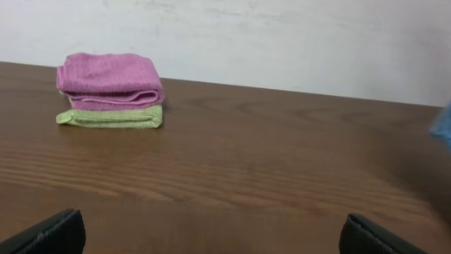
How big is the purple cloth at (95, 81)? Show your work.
Real size ~ 15.0 cm
Endpoints: (57, 81), (159, 82)
Size in pixels = sqrt((159 - 57)**2 + (82 - 81)**2) = 102 px
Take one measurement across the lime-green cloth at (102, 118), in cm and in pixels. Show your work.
Real size ~ 15.7 cm
Endpoints: (56, 121), (161, 116)
Size in pixels = sqrt((161 - 56)**2 + (121 - 116)**2) = 105 px
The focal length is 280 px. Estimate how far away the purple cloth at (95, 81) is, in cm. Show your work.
Distance = focal length * real size / size in pixels = 280 * 15.0 / 102 = 41.2 cm
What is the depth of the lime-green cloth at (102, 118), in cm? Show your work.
Distance = focal length * real size / size in pixels = 280 * 15.7 / 105 = 41.9 cm
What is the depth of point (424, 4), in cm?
55.7
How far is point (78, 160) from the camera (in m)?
0.368
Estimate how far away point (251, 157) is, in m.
0.409
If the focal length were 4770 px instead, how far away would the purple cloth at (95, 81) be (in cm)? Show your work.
Distance = focal length * real size / size in pixels = 4770 * 15.0 / 102 = 701.5 cm
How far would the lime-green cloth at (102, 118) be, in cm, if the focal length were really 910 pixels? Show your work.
Distance = focal length * real size / size in pixels = 910 * 15.7 / 105 = 136.1 cm
